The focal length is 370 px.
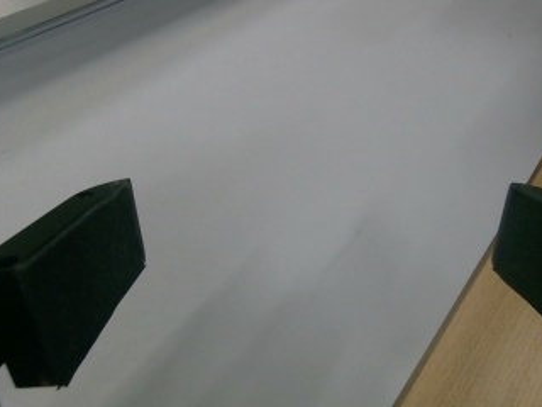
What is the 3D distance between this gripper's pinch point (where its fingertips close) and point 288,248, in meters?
0.04

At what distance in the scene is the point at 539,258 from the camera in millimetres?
74

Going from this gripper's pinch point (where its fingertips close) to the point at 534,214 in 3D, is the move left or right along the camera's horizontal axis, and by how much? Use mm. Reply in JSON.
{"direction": "right", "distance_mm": 40}

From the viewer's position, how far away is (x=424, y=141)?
0.18m

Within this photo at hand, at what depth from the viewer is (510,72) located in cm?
21.8

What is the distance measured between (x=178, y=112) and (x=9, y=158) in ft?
0.25

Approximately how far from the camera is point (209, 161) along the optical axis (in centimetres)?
16.9

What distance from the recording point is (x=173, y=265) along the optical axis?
141 mm

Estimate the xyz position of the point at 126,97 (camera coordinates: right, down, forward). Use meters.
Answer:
(-0.073, -0.054, 0.190)

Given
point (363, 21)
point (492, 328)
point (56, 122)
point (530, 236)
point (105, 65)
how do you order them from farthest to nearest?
1. point (363, 21)
2. point (105, 65)
3. point (56, 122)
4. point (492, 328)
5. point (530, 236)

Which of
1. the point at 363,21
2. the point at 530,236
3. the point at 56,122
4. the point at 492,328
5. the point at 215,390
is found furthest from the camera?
the point at 363,21

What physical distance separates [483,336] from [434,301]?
0.03 m

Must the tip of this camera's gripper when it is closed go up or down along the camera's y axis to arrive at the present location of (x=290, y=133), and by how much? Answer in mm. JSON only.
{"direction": "up", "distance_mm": 37}

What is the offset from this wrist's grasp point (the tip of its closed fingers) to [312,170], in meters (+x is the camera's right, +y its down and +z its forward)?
(0.003, -0.017, 0.058)

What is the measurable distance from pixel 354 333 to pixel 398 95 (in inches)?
5.28

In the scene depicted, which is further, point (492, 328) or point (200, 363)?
point (492, 328)

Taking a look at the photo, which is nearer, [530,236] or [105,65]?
[530,236]

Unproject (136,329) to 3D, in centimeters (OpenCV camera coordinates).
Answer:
(-4.5, 4.3, 12.7)

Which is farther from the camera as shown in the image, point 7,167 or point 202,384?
point 7,167

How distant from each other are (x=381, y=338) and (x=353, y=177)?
7.2cm

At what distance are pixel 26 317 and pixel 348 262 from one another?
109 millimetres

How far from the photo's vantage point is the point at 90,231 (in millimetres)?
71

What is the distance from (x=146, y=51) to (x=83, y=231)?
6.75 inches

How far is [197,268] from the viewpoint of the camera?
14.0 cm

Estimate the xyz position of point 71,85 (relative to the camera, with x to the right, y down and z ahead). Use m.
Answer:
(-0.101, -0.060, 0.193)

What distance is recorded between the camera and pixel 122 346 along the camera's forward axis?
0.12 m

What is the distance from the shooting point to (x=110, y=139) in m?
0.17
